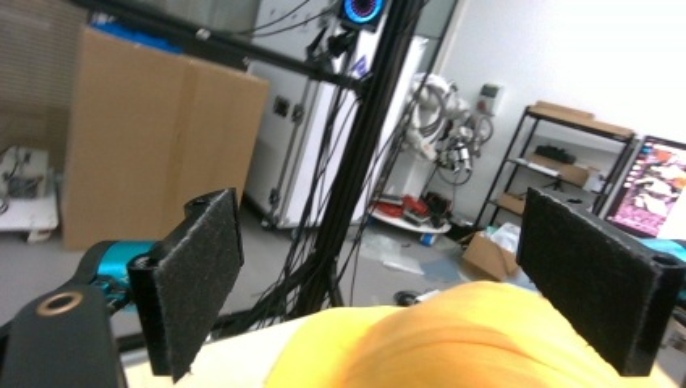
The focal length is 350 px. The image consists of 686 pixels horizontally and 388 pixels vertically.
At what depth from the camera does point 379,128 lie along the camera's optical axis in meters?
1.265

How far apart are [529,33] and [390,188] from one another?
1.845 metres

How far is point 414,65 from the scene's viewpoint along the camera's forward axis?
2273 millimetres

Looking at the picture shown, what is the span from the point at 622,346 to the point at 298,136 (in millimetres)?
1951

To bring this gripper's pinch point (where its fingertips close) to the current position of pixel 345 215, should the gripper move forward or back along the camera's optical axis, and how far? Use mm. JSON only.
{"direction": "forward", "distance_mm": 1249}

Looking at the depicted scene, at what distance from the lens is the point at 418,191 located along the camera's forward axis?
3.214 metres

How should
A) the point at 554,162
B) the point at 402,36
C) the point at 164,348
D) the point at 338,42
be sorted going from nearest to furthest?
the point at 164,348
the point at 338,42
the point at 402,36
the point at 554,162

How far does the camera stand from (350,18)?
956 mm

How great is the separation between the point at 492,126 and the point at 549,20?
0.979 meters

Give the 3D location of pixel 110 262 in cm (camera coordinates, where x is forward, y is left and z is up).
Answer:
(7.2, 4.8, -1.4)

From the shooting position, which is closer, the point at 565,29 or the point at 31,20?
the point at 31,20

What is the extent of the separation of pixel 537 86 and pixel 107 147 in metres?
3.199

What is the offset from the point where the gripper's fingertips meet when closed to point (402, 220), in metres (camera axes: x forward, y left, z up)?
(2.742, -0.477, -0.204)

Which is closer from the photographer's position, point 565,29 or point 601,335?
point 601,335

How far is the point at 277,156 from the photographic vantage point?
2.077 metres

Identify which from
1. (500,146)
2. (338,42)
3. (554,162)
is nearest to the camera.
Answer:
(338,42)

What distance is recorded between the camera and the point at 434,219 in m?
3.102

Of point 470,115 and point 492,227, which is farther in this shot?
point 470,115

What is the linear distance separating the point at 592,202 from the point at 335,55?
2614 mm

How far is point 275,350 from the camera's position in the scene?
47.8 cm

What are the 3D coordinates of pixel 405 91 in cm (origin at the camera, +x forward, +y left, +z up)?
(234.4, -42.2, 69.0)

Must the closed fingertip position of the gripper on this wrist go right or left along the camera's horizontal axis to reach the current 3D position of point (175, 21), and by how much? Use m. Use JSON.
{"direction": "left", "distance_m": 0.386}

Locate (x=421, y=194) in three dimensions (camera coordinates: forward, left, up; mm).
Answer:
(3491, -788, -3)

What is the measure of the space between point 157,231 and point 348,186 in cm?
97.4

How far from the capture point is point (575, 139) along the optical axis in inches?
112.70

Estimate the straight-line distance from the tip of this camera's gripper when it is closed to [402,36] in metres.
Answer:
1.187

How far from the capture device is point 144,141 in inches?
57.29
